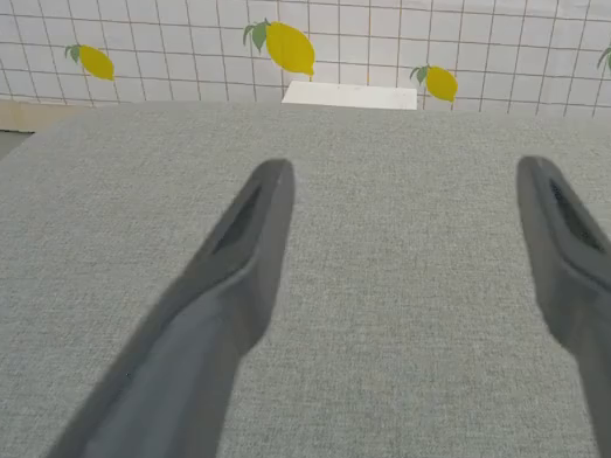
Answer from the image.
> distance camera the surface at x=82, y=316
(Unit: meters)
Depth: 0.291 m.
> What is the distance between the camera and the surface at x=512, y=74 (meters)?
Depth: 0.853 m.
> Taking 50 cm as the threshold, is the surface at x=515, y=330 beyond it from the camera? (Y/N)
N.
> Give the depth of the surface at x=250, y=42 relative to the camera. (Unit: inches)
The camera is 35.2 in from the surface at x=250, y=42.
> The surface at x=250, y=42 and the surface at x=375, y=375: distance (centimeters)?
74.3 cm
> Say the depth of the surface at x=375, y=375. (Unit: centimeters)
About 25.1 cm from the camera.
